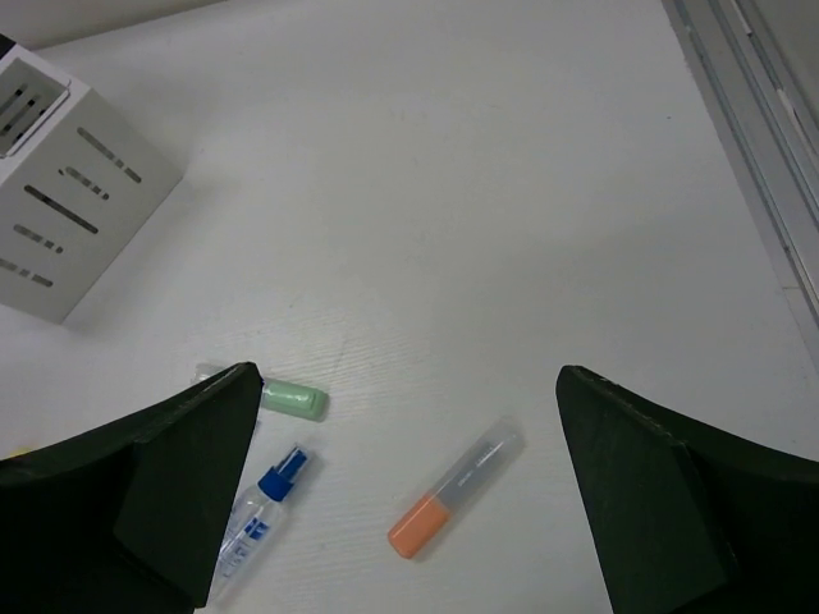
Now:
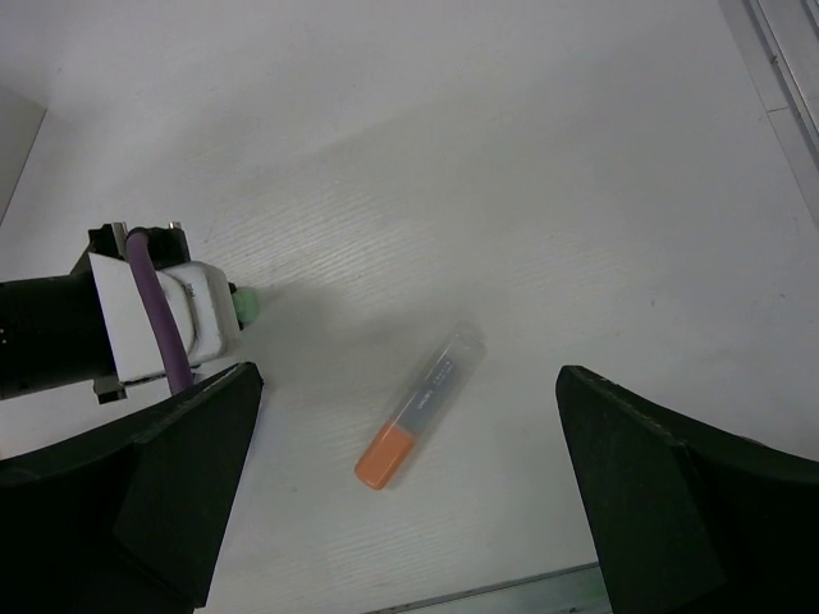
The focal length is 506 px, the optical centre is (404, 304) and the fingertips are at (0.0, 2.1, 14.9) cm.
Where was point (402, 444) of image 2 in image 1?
[437, 518]
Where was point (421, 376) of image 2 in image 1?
[464, 458]
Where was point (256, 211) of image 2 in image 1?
[343, 289]
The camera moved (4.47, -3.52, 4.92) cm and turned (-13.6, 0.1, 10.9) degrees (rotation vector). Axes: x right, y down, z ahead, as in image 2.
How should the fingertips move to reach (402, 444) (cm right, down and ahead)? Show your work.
Same point in image 1: (437, 518)
Lens distortion: small
Without the rotation = (437, 518) rotated by (13.6, -0.1, -10.9) degrees = (460, 379)
Disparity in y = 379 − 444 = -65 px
Pixels from centre = 379 − 304 = 75 px
Depth = (focal length × move down − pixels from centre × move ahead) ÷ disparity = (506 × (-3.52) − 75 × 4.92) ÷ (-65) = (-1781.12 − 369) ÷ (-65) = -2150.12 ÷ (-65) = 33.1 cm
Right of the camera = (x − centre x) × depth ÷ focal length = (402 − 404) × 33.1 ÷ 506 = -0.1 cm
Down from the camera = (y − centre y) × depth ÷ focal length = (444 − 304) × 33.1 ÷ 506 = 9.2 cm
From the fingertips = (right, down, depth) − fingertips = (-0.1, 9.2, 33.1) − (0.0, 2.1, 14.9) = (-0.1, 7.1, 18.2) cm
Between the fingers? no
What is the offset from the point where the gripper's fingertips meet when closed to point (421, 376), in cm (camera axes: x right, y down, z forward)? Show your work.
Same point in image 1: (464, 458)
Lens distortion: small
Without the rotation = (464, 458) rotated by (13.6, -0.1, -10.9) degrees = (477, 321)
Disparity in x = 477 − 421 = 56 px
Pixels from centre = 477 − 404 = 73 px
Depth = (focal length × move right − pixels from centre × move ahead) ÷ disparity = (506 × 4.47 − 73 × 4.92) ÷ 56 = (2261.82 − 359.16) ÷ 56 = 1902.66 ÷ 56 = 34.0 cm
Right of the camera = (x − centre x) × depth ÷ focal length = (421 − 404) × 34.0 ÷ 506 = 1.1 cm
Down from the camera = (y − centre y) × depth ÷ focal length = (376 − 304) × 34.0 ÷ 506 = 4.8 cm
From the fingertips = (right, down, depth) − fingertips = (1.1, 4.8, 34.0) − (0.0, 2.1, 14.9) = (1.1, 2.7, 19.1) cm
Between the fingers? no
